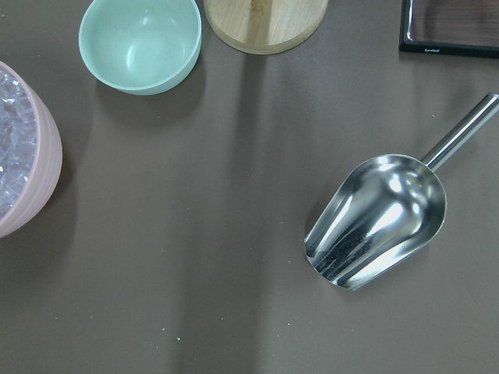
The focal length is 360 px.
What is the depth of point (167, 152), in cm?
41.8
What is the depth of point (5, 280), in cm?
41.3
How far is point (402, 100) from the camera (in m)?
0.401
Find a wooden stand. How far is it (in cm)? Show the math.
Position in the image: (253, 26)
Edge pixels: (211, 27), (317, 27)
Size in pixels = 317 - 211 = 106 px
Physical size: about 12.5 cm
Depth = focal length * physical size / size in pixels = 360 * 12.5 / 106 = 42.5 cm
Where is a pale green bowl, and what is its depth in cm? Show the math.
Position in the image: (139, 46)
Edge pixels: (79, 47), (199, 47)
Size in pixels = 199 - 79 = 120 px
Physical size: about 13.0 cm
Depth = focal length * physical size / size in pixels = 360 * 13.0 / 120 = 39.0 cm
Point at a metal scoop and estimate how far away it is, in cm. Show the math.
Position in the image: (385, 212)
Edge pixels: (388, 154), (438, 230)
Size in pixels = sqrt((438 - 388)^2 + (230 - 154)^2) = 91 px
Physical size: about 8.5 cm
Depth = focal length * physical size / size in pixels = 360 * 8.5 / 91 = 33.6 cm
